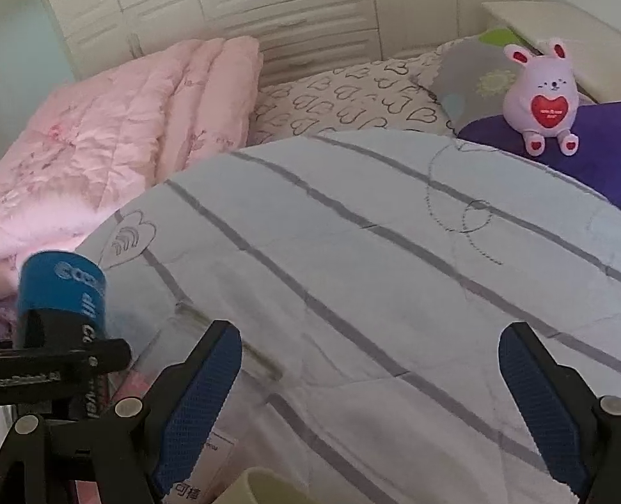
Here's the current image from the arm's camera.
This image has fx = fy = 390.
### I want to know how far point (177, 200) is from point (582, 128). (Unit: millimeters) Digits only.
560

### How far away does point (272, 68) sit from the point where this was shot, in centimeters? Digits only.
176.6

